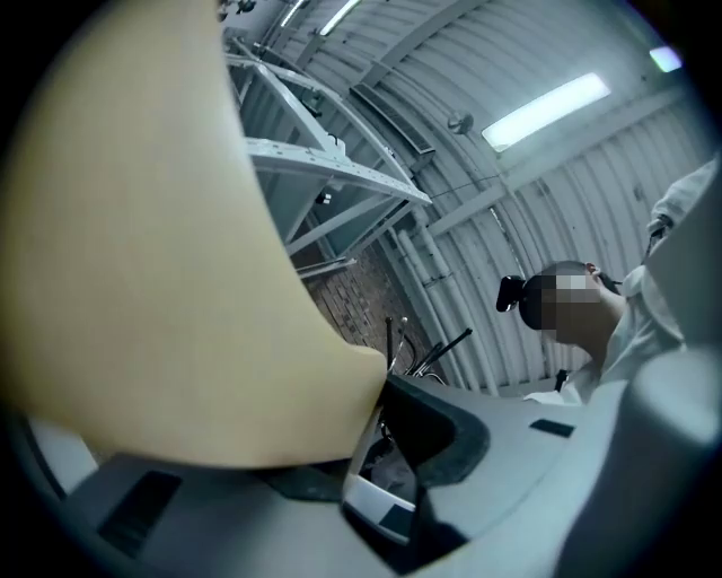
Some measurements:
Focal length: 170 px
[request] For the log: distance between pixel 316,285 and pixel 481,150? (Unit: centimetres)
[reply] Around 156.7 centimetres, point to point.
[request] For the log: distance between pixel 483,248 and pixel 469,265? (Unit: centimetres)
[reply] Around 19.8 centimetres, point to point.
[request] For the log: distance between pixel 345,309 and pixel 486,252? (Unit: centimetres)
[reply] Around 132.4 centimetres, point to point.
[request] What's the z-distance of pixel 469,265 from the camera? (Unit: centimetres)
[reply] 143.3 centimetres.
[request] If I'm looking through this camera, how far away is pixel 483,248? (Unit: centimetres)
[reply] Roughly 132.2 centimetres from the viewpoint.
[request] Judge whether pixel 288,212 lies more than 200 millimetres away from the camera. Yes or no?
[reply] Yes
